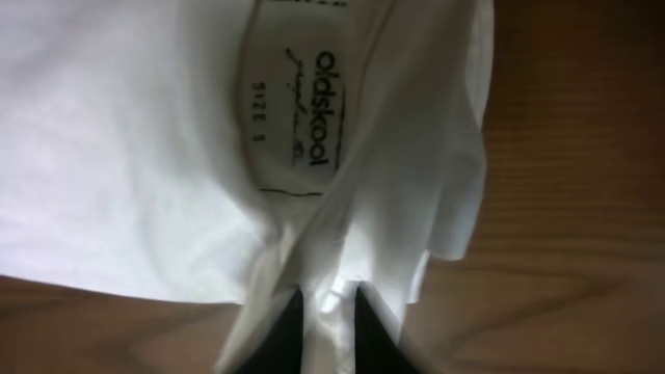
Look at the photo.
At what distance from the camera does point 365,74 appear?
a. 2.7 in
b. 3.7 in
b.
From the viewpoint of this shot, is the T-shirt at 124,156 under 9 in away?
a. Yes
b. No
a.
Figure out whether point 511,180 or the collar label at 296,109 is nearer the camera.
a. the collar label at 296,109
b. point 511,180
a.
